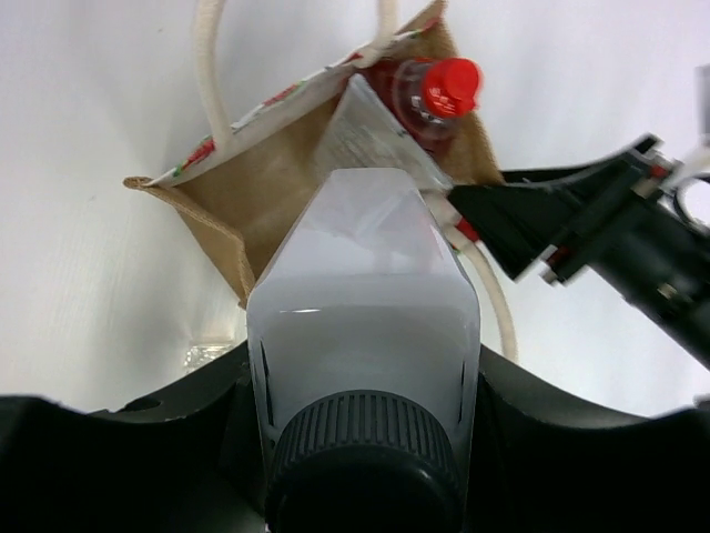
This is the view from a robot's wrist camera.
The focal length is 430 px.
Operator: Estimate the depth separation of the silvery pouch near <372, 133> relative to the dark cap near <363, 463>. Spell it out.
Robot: Seventeen centimetres.
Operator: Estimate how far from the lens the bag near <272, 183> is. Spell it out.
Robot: Forty centimetres.
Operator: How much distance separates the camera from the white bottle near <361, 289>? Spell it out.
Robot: Eight centimetres.
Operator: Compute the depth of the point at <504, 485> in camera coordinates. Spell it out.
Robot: Seven centimetres.
